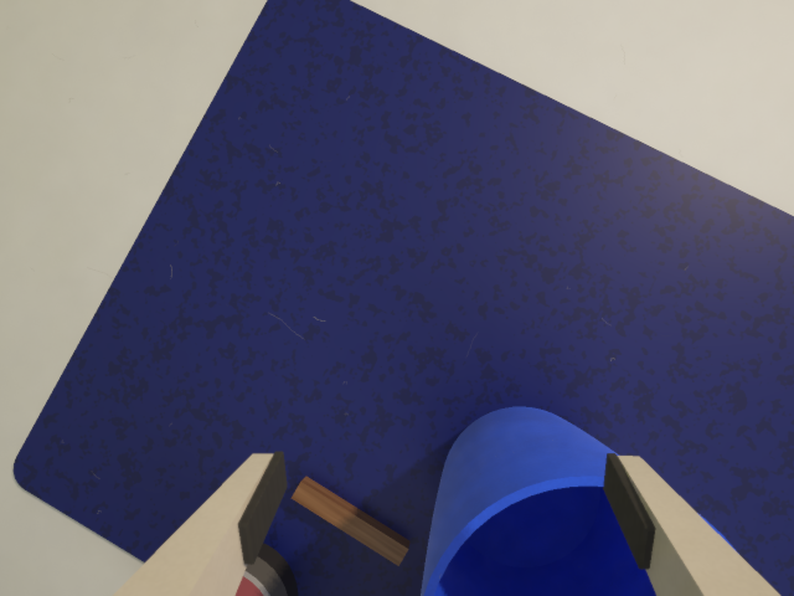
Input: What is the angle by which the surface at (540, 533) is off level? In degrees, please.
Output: 0 degrees.
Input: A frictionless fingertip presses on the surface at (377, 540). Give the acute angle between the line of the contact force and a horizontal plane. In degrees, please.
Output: 89 degrees.
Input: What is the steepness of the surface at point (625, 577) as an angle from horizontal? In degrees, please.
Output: 88 degrees.
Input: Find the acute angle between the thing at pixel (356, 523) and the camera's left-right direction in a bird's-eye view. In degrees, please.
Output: 30 degrees.
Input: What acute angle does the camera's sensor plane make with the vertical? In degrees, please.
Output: 83 degrees.
